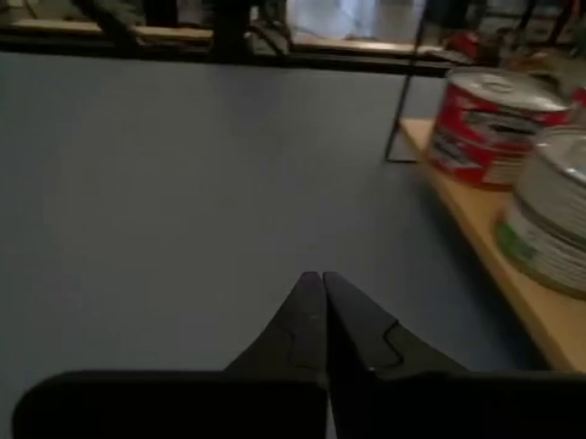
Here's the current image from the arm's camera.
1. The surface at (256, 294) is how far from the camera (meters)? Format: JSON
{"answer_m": 0.25}
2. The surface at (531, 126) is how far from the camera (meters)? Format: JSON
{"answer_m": 0.27}
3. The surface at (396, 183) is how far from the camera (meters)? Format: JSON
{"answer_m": 0.38}
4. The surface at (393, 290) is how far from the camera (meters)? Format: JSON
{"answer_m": 0.27}
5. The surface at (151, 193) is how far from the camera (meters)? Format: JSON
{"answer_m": 0.32}
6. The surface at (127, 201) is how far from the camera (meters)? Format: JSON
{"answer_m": 0.31}
